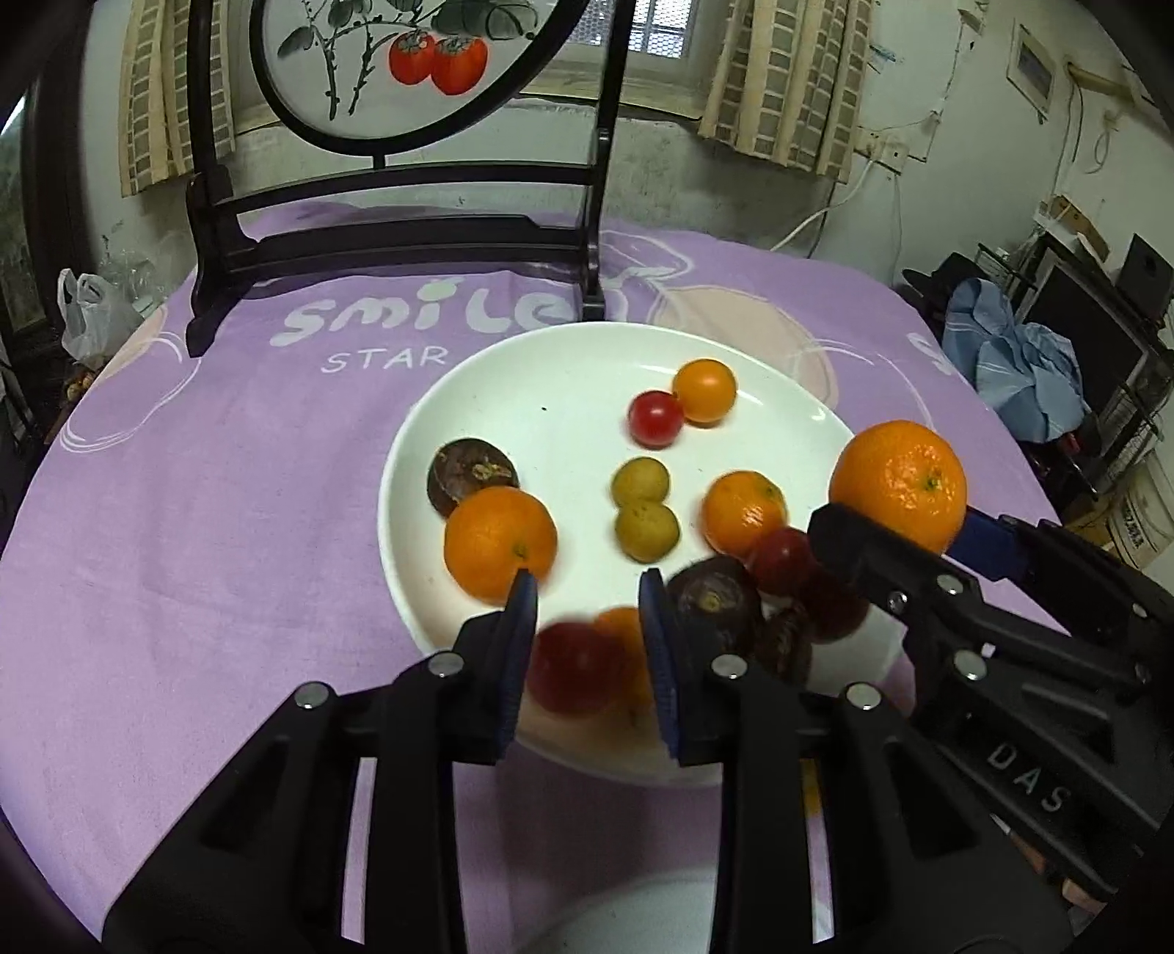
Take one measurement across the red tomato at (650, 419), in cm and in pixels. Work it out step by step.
Real size ≈ 3.1 cm
Edge pixels: (627, 419), (684, 419)
Apparent size = 684 - 627 = 57 px
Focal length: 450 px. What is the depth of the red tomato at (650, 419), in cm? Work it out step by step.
Distance from the camera = focal length * real size / apparent size = 450 * 3.1 / 57 = 24.5 cm
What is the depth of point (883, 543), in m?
0.093
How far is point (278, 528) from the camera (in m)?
0.182
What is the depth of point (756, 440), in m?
0.262
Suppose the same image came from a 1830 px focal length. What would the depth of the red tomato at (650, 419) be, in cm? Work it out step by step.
Distance from the camera = focal length * real size / apparent size = 1830 * 3.1 / 57 = 99.5 cm
